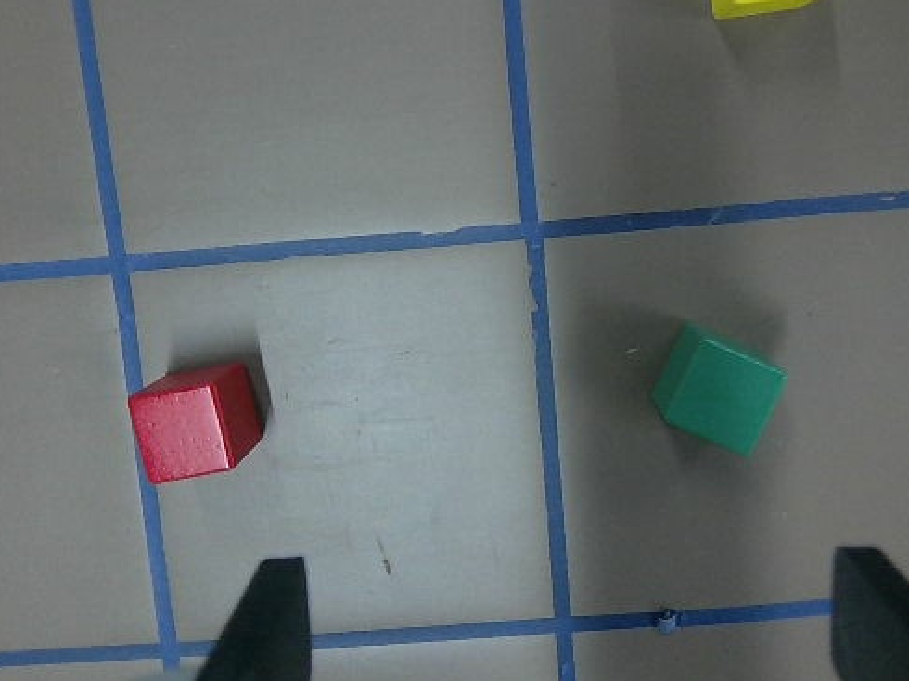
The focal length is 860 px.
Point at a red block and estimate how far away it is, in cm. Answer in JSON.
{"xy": [197, 422], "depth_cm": 45.3}
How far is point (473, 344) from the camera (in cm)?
49.8
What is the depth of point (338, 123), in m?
0.484
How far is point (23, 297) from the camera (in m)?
0.500
